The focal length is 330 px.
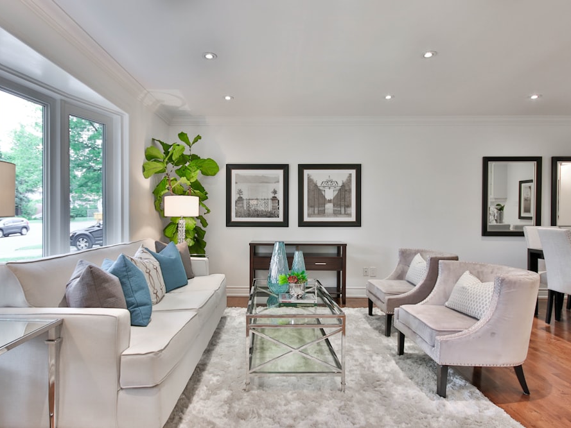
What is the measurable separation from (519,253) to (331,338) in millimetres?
3403

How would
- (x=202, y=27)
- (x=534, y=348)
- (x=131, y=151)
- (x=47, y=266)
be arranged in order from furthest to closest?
(x=131, y=151) > (x=534, y=348) > (x=202, y=27) > (x=47, y=266)

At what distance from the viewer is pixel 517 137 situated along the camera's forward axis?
4709mm

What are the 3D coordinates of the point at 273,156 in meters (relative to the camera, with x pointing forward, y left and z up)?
(4.65, 0.18, 0.82)

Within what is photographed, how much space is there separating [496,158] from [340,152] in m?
2.16

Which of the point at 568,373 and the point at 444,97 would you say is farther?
the point at 444,97

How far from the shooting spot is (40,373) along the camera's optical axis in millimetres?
1581

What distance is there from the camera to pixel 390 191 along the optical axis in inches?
185

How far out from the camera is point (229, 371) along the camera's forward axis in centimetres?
234

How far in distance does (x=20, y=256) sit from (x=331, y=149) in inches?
145

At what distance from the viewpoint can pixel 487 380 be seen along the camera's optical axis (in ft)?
7.68

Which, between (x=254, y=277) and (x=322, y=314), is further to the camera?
(x=254, y=277)

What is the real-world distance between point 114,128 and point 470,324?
143 inches

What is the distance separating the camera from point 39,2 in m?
2.03

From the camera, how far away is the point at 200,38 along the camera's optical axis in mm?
2490

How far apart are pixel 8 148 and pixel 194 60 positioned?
158 centimetres

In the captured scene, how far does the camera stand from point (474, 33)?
2.46m

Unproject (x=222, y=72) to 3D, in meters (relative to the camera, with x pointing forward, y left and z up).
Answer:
(3.10, 0.60, 1.34)

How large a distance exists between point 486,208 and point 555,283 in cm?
142

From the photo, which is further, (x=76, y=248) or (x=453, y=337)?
(x=76, y=248)

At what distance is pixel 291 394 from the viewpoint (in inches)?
81.4

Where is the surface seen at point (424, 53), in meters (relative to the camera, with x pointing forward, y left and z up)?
(2.77, -1.15, 1.33)

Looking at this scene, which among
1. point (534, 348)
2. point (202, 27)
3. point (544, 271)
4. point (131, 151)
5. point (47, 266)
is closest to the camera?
point (47, 266)
